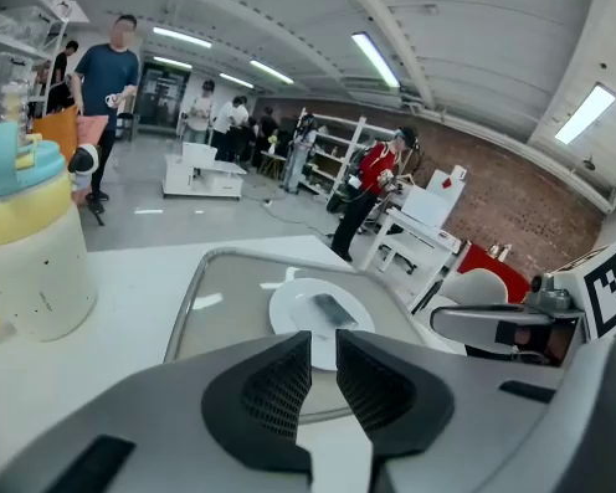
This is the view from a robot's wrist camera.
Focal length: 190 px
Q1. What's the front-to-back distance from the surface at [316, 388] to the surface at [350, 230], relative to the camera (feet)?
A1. 5.5 ft

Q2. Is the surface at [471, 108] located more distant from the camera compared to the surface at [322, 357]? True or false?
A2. true

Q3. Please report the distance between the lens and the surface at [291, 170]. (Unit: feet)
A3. 11.8 ft

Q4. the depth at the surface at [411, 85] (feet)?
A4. 7.5 ft

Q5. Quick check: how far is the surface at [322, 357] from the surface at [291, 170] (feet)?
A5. 12.3 ft

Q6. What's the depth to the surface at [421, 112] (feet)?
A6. 8.9 ft

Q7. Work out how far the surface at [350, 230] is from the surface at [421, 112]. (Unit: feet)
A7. 10.0 ft

